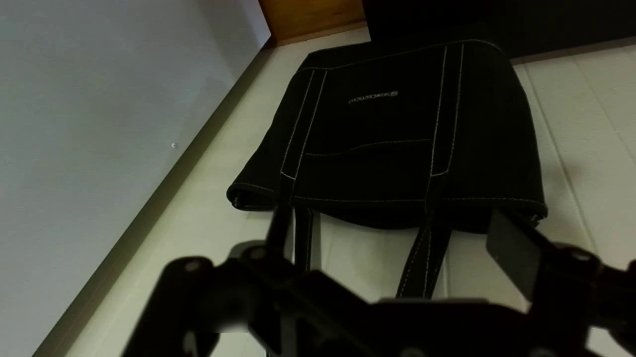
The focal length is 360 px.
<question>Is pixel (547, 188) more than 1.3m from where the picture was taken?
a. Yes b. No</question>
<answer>b.</answer>
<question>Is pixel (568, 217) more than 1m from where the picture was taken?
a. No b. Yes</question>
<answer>a.</answer>
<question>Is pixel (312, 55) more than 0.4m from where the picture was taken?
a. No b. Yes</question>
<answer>b.</answer>
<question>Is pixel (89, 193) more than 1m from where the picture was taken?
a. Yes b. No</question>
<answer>b.</answer>
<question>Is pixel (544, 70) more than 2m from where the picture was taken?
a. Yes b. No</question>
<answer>b.</answer>
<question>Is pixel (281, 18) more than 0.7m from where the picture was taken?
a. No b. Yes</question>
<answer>b.</answer>
